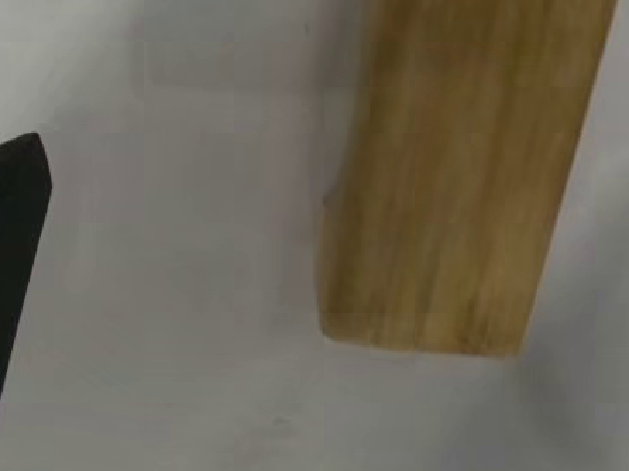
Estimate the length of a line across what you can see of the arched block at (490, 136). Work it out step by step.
Actual size: about 3.0 cm
Edge pixels: (353, 111), (575, 152)
Size in pixels = sqrt((575 - 353)^2 + (152 - 111)^2) = 226 px
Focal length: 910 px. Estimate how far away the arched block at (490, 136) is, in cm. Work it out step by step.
Distance = focal length * actual size / size in pixels = 910 * 3.0 / 226 = 12.1 cm
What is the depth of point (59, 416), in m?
0.17
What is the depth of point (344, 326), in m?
0.13
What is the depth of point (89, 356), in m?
0.17
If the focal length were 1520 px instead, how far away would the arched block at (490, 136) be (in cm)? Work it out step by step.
Distance = focal length * actual size / size in pixels = 1520 * 3.0 / 226 = 20.2 cm
